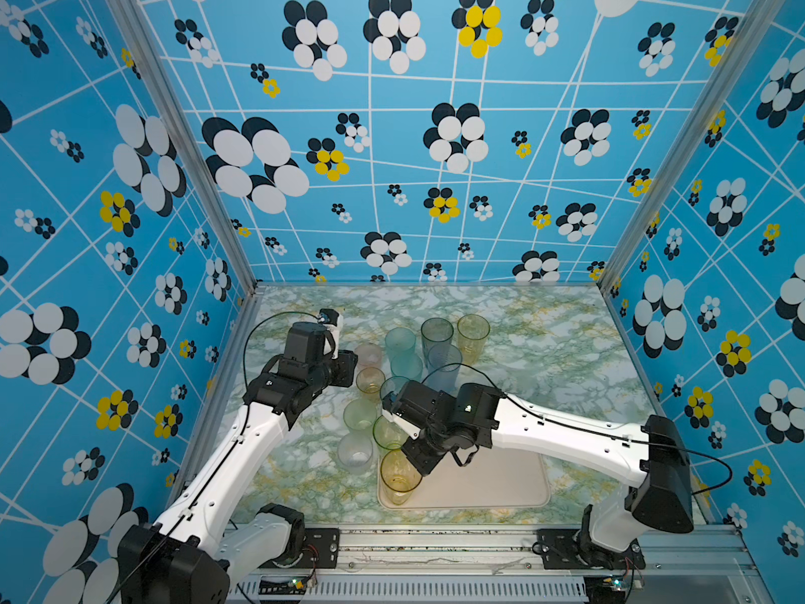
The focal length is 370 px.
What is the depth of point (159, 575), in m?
0.42
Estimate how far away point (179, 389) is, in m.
0.90
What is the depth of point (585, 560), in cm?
72.5
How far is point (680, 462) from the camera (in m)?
0.47
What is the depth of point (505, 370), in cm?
102.9
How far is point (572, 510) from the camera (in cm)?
80.2
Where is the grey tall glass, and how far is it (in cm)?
(442, 330), 94.7 cm
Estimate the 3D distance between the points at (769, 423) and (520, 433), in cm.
59.2
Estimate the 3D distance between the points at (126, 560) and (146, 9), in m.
0.93
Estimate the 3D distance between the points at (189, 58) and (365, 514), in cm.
103.1
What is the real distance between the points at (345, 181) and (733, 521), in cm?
118.1
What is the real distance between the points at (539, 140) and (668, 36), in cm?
29.1
